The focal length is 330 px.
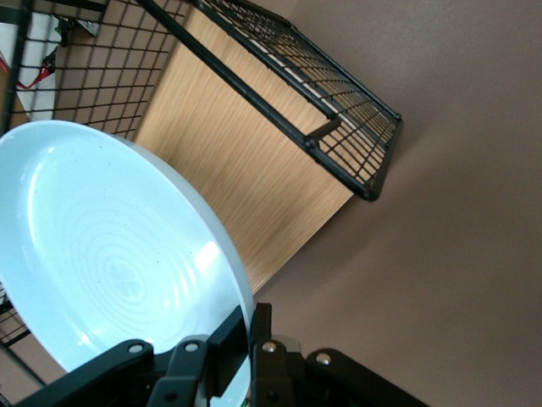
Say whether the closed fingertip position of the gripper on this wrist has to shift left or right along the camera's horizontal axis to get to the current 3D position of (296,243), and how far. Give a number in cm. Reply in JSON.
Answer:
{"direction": "right", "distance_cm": 2.7}

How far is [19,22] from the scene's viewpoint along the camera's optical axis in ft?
0.58

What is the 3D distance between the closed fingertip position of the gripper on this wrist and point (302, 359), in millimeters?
49

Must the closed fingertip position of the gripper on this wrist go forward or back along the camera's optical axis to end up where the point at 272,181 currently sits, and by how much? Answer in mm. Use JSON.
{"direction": "forward", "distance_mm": 59}

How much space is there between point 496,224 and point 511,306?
3.72 inches

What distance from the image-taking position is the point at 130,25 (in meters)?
0.41

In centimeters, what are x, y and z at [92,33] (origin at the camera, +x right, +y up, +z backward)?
(-23.5, 22.3, -42.2)

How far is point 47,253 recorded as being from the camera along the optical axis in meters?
0.22

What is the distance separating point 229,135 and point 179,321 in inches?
4.84

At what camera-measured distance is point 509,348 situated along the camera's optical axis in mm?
357

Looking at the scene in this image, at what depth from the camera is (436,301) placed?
372 mm

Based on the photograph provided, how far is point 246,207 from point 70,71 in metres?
0.40

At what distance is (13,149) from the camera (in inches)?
6.43

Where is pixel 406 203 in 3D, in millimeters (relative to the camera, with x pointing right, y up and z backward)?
(143, 1, -351)

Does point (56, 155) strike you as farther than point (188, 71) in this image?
No

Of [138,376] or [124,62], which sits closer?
[138,376]

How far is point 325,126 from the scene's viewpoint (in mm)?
133

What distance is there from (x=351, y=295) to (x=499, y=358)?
0.17m

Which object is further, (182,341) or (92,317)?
(92,317)

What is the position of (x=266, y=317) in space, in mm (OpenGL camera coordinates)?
(-3, -49, -144)

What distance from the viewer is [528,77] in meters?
0.28

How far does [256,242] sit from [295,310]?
0.25 m

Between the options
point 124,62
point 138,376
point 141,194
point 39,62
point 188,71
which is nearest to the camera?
point 138,376

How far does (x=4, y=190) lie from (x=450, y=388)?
0.49 metres

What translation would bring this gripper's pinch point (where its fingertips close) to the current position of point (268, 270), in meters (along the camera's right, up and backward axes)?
(0.007, 0.010, -0.084)

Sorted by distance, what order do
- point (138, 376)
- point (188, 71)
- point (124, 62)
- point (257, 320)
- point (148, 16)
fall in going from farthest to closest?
point (124, 62) → point (148, 16) → point (188, 71) → point (257, 320) → point (138, 376)

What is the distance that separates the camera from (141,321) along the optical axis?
0.21 metres
